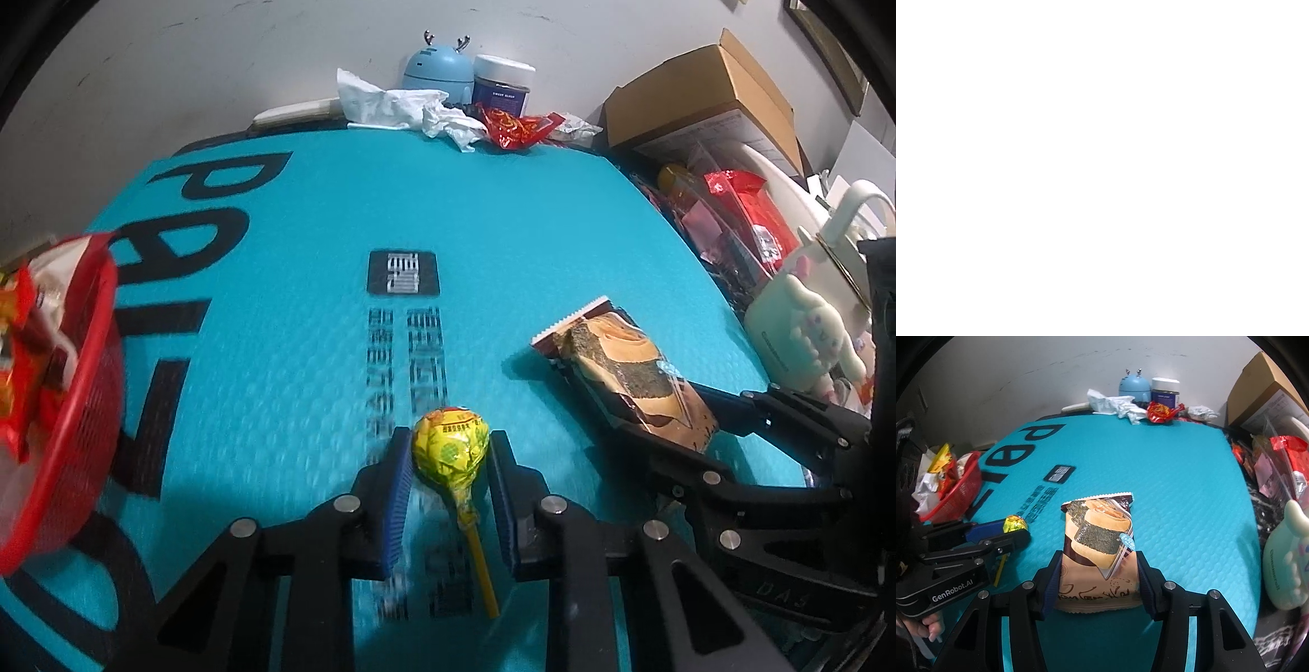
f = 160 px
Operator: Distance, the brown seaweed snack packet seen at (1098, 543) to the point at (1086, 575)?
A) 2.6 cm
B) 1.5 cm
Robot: A) 2.6 cm
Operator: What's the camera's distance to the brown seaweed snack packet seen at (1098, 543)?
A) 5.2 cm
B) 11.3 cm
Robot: B) 11.3 cm
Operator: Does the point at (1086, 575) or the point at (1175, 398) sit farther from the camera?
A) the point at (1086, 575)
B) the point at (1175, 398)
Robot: B) the point at (1175, 398)
